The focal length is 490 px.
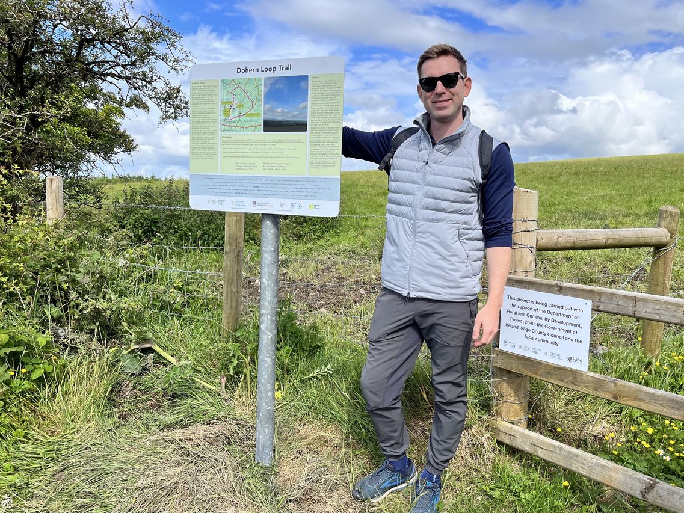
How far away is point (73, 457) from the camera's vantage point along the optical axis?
317cm

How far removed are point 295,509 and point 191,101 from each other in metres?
2.56

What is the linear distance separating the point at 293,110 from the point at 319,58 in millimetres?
318

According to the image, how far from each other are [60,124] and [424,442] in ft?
25.4

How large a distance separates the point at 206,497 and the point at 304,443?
715mm

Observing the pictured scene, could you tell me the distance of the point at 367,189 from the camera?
20291mm

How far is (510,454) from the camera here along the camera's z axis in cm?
336

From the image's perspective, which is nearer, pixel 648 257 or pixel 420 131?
pixel 420 131

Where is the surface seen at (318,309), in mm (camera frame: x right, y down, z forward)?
(-269, 608, 5642)

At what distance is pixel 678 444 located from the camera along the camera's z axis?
3518 millimetres

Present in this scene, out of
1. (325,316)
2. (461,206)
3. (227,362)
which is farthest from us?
(325,316)

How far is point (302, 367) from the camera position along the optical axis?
3.85 m

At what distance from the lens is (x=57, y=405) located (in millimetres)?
3473

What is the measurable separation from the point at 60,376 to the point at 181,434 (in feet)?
3.50

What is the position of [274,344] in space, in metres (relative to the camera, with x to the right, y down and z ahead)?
(-0.42, 0.56, 3.08)

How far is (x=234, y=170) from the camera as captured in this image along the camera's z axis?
2967 millimetres

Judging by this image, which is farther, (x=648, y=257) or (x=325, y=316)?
(x=648, y=257)

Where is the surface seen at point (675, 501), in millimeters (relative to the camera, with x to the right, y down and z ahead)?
(1795, 1322, 2633)

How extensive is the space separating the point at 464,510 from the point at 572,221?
38.7 ft

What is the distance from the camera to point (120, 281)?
180 inches

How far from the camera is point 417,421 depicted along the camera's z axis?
3.42m

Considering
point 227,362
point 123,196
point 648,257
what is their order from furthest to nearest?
point 123,196, point 648,257, point 227,362
